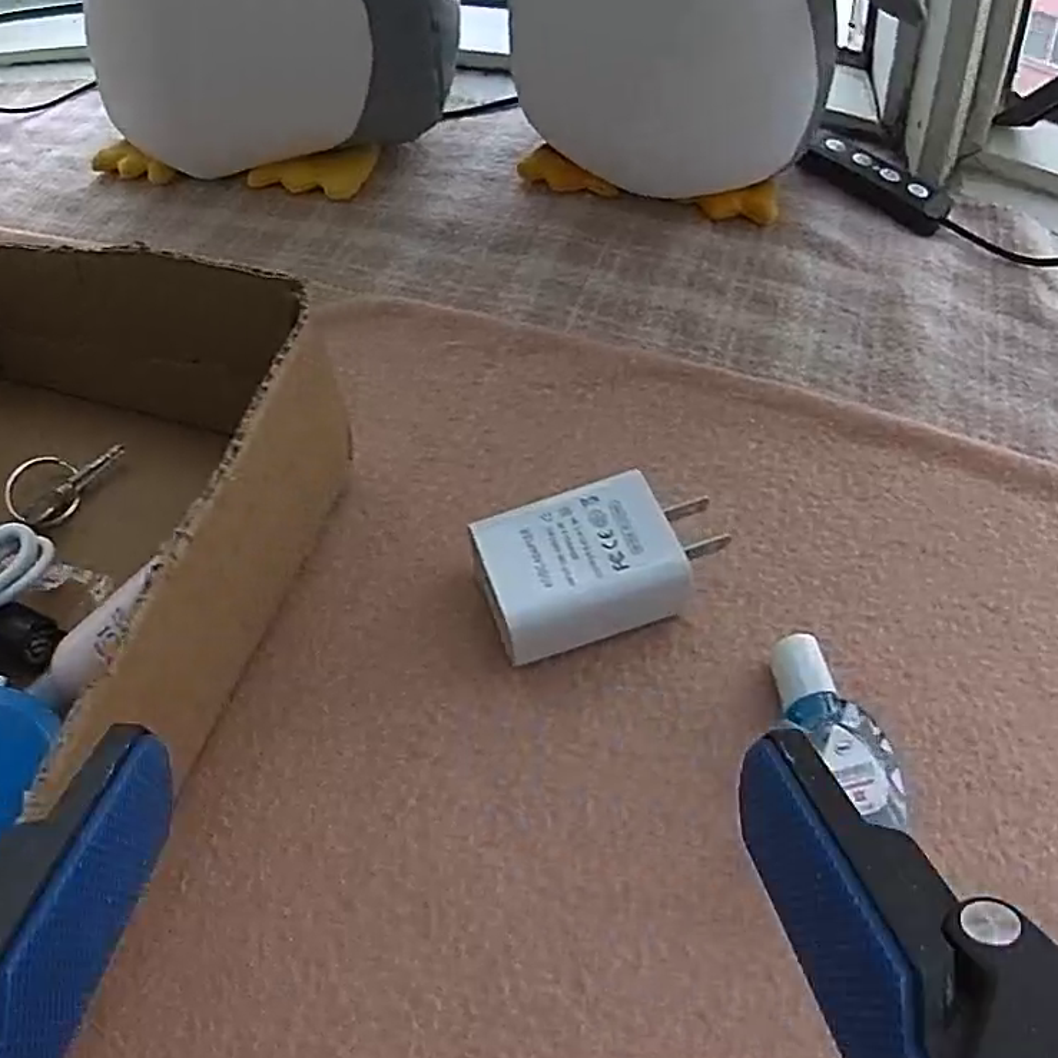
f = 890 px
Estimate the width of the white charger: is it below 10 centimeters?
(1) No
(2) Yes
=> 2
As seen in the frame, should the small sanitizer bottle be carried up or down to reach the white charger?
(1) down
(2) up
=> 2
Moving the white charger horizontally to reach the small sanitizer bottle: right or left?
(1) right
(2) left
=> 1
